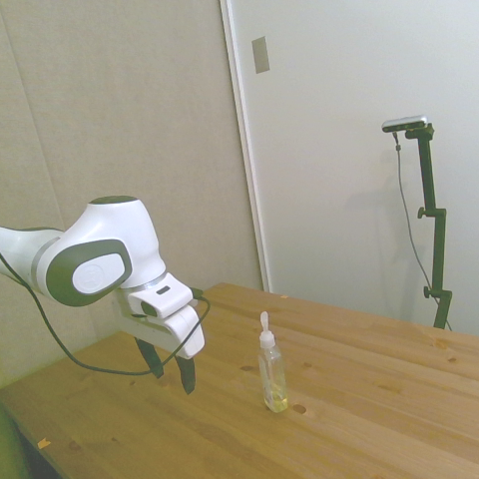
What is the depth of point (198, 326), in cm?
60.8
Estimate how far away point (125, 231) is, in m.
0.560
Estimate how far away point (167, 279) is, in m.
0.624
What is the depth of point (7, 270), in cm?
55.2
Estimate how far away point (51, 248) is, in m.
0.513
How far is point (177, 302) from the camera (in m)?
0.586
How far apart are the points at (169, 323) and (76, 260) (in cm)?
15.9
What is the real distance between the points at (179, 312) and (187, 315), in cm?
1.3
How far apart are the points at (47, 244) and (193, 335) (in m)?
0.239
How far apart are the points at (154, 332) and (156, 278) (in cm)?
9.8
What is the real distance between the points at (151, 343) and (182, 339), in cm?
15.2
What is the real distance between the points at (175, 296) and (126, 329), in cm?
17.5
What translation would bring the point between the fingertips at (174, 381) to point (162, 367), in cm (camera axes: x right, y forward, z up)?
-2.9, 2.5, 1.7
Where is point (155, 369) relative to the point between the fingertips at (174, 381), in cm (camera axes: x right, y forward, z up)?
-3.8, 1.3, 1.7
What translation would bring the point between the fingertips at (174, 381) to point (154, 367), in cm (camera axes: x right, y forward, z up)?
-3.9, 1.1, 2.2
